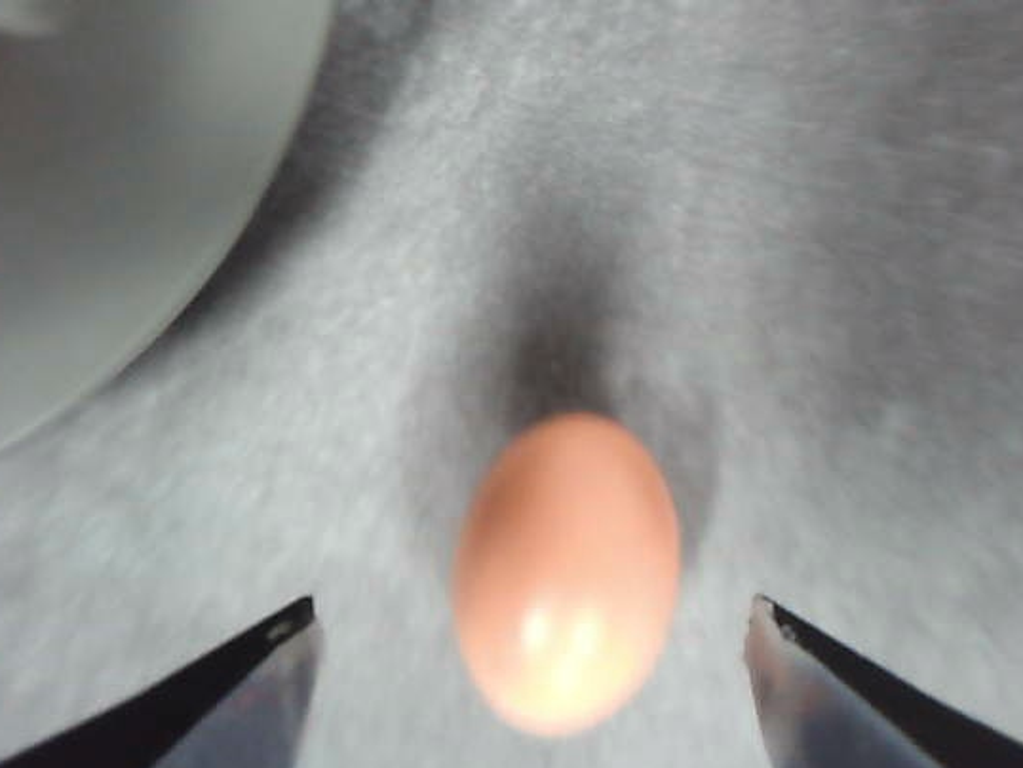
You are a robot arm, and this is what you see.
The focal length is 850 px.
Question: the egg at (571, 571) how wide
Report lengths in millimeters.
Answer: roughly 43mm

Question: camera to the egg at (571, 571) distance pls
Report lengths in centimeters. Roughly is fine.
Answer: Estimated at 15cm.

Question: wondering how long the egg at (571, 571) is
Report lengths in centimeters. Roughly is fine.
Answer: 6cm or so.

